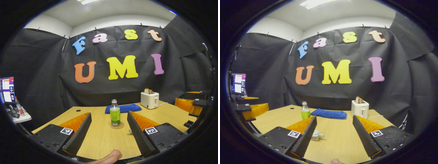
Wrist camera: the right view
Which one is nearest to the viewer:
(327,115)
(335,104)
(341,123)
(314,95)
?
(341,123)

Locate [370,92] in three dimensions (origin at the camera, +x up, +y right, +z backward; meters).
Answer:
(-0.118, 0.428, -0.657)

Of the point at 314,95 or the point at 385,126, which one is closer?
the point at 385,126

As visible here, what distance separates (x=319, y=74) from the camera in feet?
2.957

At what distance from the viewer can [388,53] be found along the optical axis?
0.567 m

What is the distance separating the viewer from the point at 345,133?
331 millimetres

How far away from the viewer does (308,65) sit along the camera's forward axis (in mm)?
996

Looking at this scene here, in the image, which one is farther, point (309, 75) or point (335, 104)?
point (309, 75)

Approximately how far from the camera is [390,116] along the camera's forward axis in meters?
0.508

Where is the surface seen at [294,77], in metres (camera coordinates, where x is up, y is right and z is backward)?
(0.089, -0.550, -1.048)

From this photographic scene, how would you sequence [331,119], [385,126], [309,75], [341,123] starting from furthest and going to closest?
1. [309,75]
2. [331,119]
3. [341,123]
4. [385,126]

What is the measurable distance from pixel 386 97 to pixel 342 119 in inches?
20.78

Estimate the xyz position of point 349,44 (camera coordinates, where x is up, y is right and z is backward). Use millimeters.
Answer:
(553, 262, -811)

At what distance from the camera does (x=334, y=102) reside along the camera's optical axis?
786 mm

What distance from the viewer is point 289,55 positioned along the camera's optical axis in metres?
1.189

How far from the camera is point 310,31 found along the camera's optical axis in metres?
1.620

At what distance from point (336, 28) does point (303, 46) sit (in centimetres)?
75.0

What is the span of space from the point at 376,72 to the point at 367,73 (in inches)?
3.96

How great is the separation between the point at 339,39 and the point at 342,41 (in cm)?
7.7

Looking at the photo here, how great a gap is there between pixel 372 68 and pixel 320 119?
0.760 metres

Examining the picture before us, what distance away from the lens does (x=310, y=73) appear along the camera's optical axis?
955mm

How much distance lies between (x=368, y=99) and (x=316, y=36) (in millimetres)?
1393

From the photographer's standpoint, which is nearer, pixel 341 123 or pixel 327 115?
pixel 341 123
